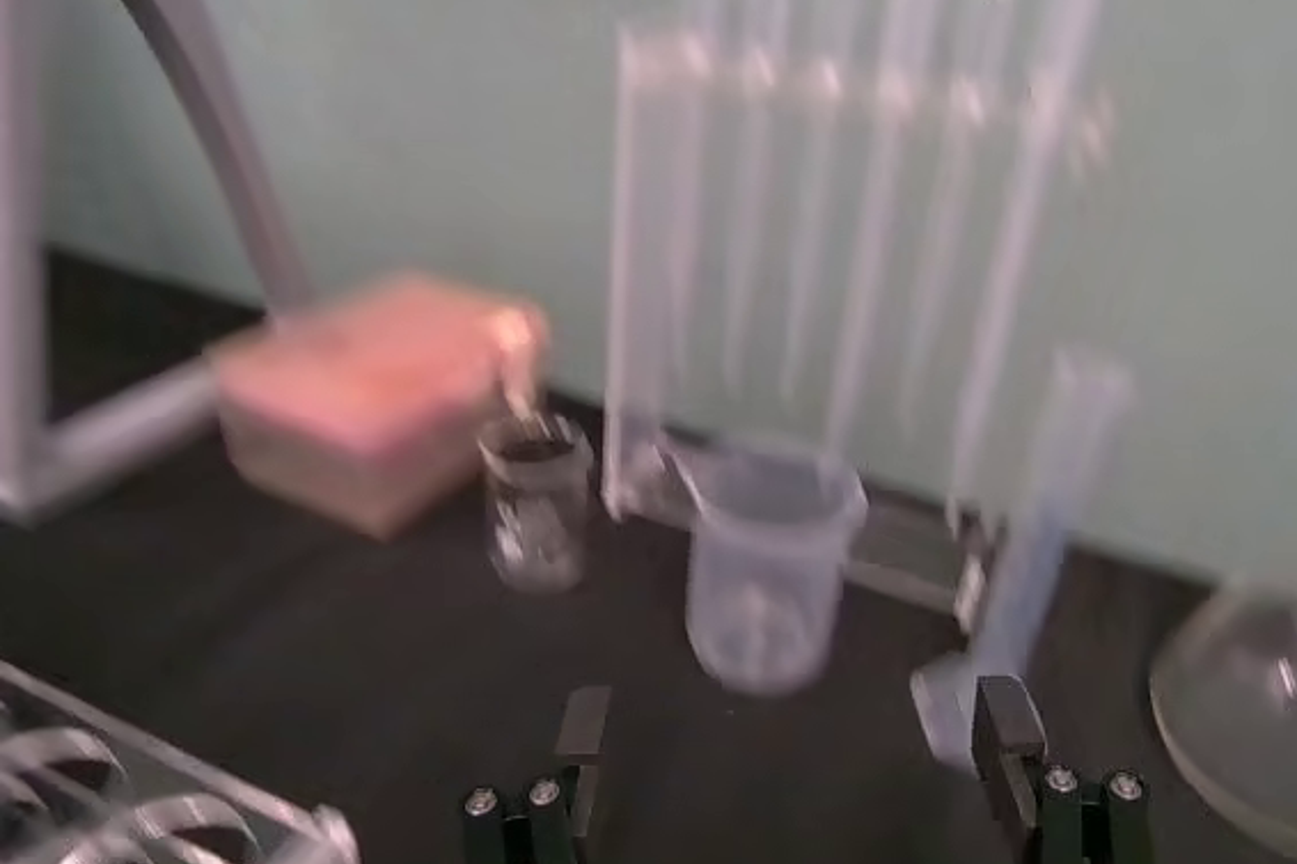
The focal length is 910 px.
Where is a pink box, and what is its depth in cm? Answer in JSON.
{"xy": [354, 404], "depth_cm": 33.5}
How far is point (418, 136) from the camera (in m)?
0.744
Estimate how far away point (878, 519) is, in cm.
38.6
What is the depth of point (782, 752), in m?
0.283
